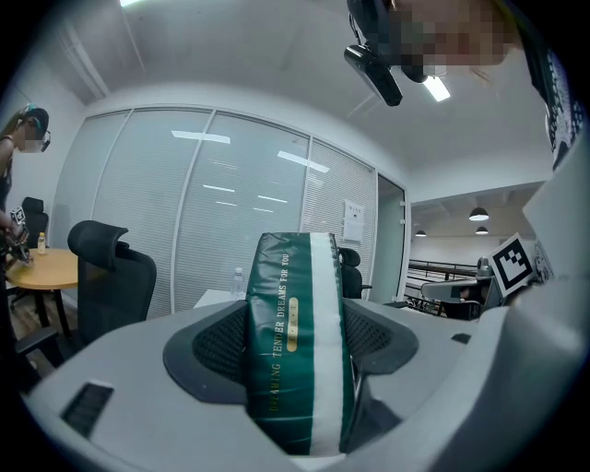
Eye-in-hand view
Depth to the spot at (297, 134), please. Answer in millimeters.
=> 1371 millimeters
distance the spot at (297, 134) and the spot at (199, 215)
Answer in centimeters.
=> 132.6 centimeters
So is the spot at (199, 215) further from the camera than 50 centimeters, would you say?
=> Yes
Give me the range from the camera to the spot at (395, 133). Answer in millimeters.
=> 1955 millimeters
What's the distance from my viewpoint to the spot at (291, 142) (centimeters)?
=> 134.4 centimeters
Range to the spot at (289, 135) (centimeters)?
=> 133.7 centimeters
